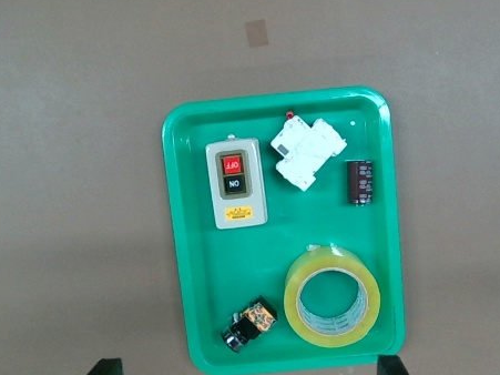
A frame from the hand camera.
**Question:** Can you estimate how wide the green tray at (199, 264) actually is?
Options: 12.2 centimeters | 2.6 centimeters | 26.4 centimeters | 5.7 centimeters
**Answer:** 26.4 centimeters

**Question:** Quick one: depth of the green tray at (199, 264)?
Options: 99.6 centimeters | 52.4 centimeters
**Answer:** 52.4 centimeters

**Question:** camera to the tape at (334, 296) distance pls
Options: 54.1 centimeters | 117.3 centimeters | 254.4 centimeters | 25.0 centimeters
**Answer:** 54.1 centimeters

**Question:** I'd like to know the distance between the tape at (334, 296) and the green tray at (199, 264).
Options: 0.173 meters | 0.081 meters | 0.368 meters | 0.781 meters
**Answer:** 0.173 meters

